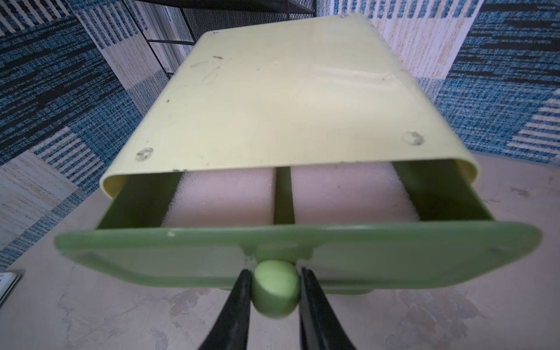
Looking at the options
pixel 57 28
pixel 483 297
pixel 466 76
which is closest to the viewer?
pixel 483 297

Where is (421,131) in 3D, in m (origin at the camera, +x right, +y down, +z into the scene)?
(0.072, -0.019, 0.097)

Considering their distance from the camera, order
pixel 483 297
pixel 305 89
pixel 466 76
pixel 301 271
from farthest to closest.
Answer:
pixel 466 76, pixel 483 297, pixel 305 89, pixel 301 271

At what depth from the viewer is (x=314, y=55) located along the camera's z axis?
157mm

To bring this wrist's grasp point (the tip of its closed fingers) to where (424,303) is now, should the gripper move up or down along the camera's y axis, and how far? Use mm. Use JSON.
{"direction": "down", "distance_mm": 97}

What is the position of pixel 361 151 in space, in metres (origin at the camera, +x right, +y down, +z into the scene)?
(0.040, -0.010, 0.093)

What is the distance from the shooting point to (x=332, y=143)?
0.324ft

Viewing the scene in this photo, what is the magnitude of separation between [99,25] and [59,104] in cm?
17.5

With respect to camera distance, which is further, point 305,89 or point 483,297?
point 483,297

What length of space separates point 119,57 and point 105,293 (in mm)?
464

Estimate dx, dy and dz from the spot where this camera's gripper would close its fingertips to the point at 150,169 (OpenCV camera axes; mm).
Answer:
(-68, -53, 10)

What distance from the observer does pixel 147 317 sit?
0.263 m

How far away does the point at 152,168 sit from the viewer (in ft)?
0.346

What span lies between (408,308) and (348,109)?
252 millimetres

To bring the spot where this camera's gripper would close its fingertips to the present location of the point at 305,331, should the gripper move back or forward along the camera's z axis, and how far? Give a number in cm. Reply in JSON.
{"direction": "back", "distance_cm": 2.0}

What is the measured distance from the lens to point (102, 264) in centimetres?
10.2

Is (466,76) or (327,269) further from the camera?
(466,76)

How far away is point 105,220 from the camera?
109mm

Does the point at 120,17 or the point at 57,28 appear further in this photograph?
the point at 120,17

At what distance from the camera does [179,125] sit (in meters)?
0.125

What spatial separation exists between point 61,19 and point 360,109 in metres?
0.563

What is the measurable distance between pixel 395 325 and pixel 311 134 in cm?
25.2

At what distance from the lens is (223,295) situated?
26.9 cm

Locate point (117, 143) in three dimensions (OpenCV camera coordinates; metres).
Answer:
(-0.402, -0.072, 0.498)

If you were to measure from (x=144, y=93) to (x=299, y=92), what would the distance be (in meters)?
0.563

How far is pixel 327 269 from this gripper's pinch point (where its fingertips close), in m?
0.025

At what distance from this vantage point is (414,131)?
9.8cm
